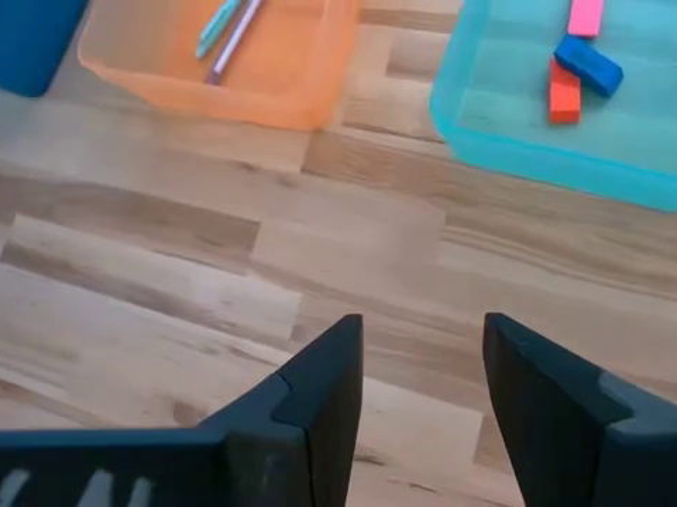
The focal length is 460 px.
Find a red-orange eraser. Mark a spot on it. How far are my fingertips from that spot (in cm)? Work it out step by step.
Where the fingertips would meet: pixel (430, 332), depth ≈ 10.9 cm
Red-orange eraser: pixel (563, 79), depth ≈ 32.2 cm
Ahead = object depth - fingertip depth = 32.2 - 10.9 = 21.3 cm
Right of the fingertips ≈ 11.5 cm
Down from the fingertips ≈ -14.3 cm
Straight-line distance = sqrt(ahead^2 + right^2 + down^2) = sqrt(21.3^2 + 11.5^2 + (-14.3)^2) = 28.1 cm
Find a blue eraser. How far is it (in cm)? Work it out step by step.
Location: (600, 75)
Edge pixels: (560, 44), (617, 86)
Span in pixels = sqrt((617 - 560)^2 + (86 - 44)^2) = 71 px
Real span ≈ 4.9 cm
Depth = focal length * real span / span in pixels = 460 * 4.9 / 71 = 31.7 cm
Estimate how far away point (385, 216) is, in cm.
33.6
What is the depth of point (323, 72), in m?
0.322
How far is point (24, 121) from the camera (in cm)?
42.1
